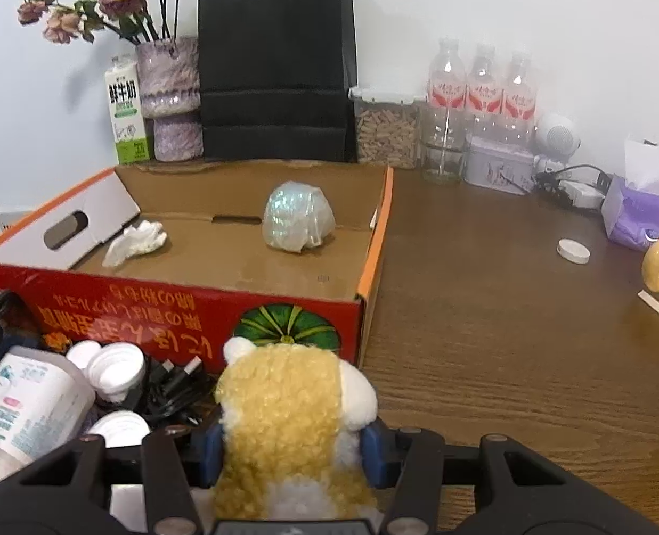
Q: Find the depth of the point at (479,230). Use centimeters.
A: 42.3 cm.
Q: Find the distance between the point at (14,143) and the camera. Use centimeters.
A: 86.7 cm.
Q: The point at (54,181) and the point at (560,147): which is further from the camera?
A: The point at (54,181).
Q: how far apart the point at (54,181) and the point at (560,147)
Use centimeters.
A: 120.2 cm.
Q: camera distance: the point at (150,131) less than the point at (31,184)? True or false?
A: True.
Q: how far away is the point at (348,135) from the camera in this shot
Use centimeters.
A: 60.1 cm.
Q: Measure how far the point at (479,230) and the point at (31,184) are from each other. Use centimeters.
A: 119.4 cm.
